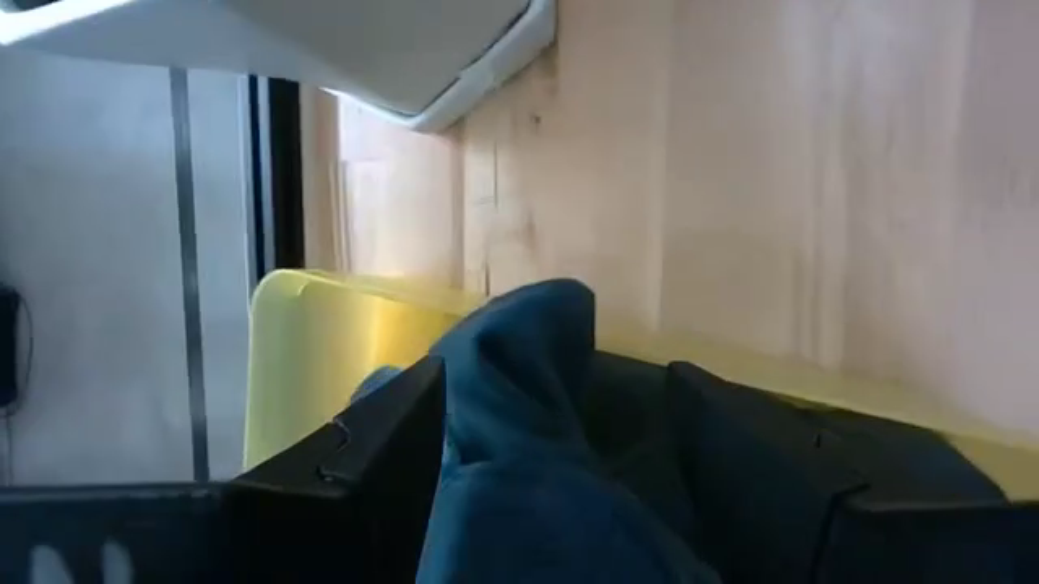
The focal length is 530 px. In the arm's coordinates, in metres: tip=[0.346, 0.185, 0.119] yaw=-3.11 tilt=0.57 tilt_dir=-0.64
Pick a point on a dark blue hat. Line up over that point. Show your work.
Dark blue hat: at (520, 351)
Going straight down, the gripper lands at: (674, 343)
Offset right in the image ~ -0.017 m
Offset up in the image ~ 0.006 m
Image right, in the arm's axes = (cos(yaw), sin(yaw)) = (cos(-3.11), sin(-3.11)) = (-1.000, -0.032)
Image up, in the arm's axes = (-sin(yaw), cos(yaw)) = (0.032, -1.000)
Move = offset right * image right + offset up * image up = -0.017 * (-1.000, -0.032) + 0.006 * (0.032, -1.000) = (0.017, -0.005) m
New position = tip + move = (0.346, 0.185) + (0.017, -0.005) = (0.363, 0.180) m
Distance to move = sqrt(0.017**2 + (-0.005)**2) = 0.018 m
Lined up before the move (within 0.02 m)? 0.018 < 0.02, so yes
